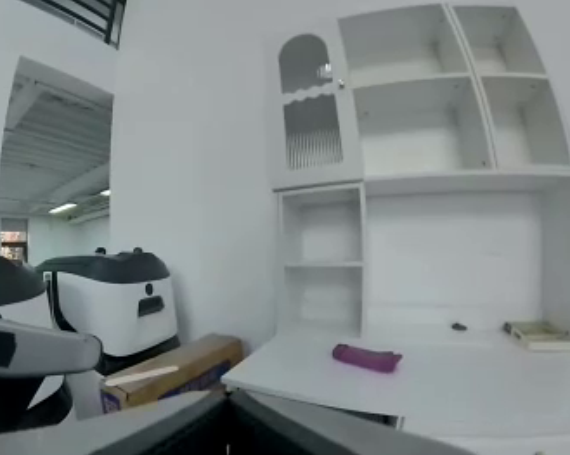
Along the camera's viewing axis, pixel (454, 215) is 92.9 cm out.
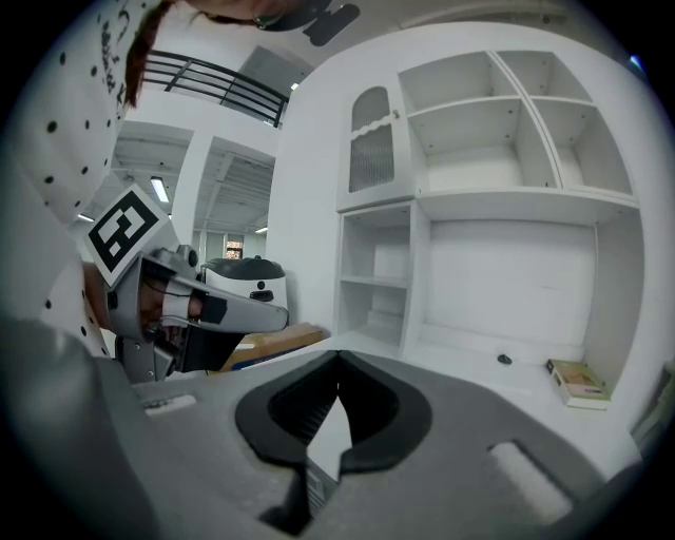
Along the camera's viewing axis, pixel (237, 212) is 397.0 cm out.
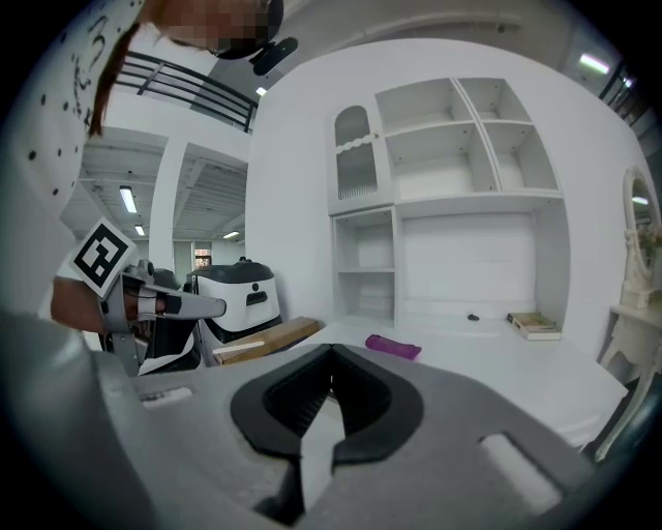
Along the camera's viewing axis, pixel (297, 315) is 119.2 cm out.
